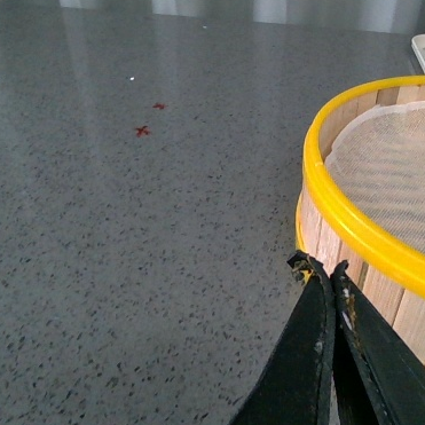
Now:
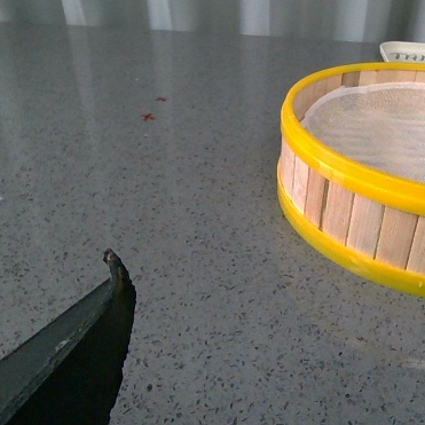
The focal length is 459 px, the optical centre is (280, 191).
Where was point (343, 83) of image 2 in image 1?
[378, 101]
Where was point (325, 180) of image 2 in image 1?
[364, 262]
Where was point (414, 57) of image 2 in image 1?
out of view
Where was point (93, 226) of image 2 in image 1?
[62, 294]
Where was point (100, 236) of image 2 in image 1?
[69, 311]
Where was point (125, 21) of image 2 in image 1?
[125, 4]
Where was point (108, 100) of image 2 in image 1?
[97, 106]
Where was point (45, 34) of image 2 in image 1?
[35, 19]
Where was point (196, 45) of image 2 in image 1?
[203, 34]
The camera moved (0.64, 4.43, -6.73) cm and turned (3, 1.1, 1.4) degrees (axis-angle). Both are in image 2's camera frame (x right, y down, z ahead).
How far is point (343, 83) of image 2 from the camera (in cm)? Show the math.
Match in image 1: (378, 101)
Lens distortion: small
Without the rotation = (378, 101) rotated by (-3, -1.1, -1.4) degrees = (366, 124)
Shift in y = 124 - 83 = 41 px
Pixels from centre = 124 - 191 = -67 px
Depth = (focal length * move down - pixels from centre * move ahead) / shift = (459 * 4.43 - (-67) * (-6.73)) / 41 = (2033.37 - 450.91) / 41 = 1582.46 / 41 = 38.6 cm
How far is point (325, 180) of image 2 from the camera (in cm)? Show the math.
Match in image 1: (364, 262)
Lens distortion: small
Without the rotation = (364, 262) rotated by (-3, -1.1, -1.4) degrees = (358, 285)
Shift in y = 285 - 180 = 105 px
Pixels from centre = 285 - 191 = 94 px
Depth = (focal length * move down - pixels from centre * move ahead) / shift = (459 * 4.43 - 94 * (-6.73)) / 105 = (2033.37 - (-632.62)) / 105 = 2665.99 / 105 = 25.4 cm
